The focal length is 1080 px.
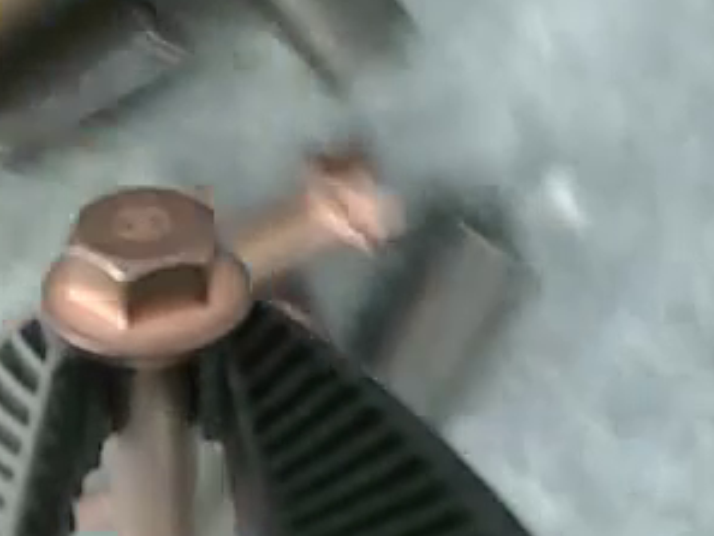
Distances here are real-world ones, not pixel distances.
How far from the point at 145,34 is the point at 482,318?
6.5 centimetres

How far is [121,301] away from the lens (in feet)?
0.32

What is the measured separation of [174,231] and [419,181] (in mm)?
81

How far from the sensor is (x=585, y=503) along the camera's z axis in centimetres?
18.9

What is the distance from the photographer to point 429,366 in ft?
0.55

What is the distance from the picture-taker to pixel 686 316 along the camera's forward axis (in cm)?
18.4

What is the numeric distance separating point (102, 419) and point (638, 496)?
10.9cm

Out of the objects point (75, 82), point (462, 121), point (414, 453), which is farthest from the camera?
point (462, 121)

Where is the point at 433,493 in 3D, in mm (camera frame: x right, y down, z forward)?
(6, 18, 91)

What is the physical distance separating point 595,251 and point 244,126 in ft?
0.20

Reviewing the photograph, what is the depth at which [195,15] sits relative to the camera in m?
0.17

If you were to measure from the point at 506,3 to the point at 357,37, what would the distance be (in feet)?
0.10

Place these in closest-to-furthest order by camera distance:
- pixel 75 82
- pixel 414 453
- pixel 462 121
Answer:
pixel 414 453 < pixel 75 82 < pixel 462 121

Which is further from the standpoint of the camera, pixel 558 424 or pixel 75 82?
pixel 558 424

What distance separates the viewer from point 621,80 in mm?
177

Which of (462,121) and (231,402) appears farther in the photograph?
(462,121)

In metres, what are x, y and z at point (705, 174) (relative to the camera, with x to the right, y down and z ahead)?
(0.055, -0.015, 0.181)

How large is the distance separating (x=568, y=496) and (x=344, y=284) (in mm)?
51

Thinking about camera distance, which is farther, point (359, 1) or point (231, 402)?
point (359, 1)

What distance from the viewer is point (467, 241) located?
0.17 metres

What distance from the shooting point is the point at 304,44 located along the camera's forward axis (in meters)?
0.17

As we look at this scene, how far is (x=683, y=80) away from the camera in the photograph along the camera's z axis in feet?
0.58

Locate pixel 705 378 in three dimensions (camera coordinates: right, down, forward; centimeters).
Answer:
(5.6, 1.8, 18.6)
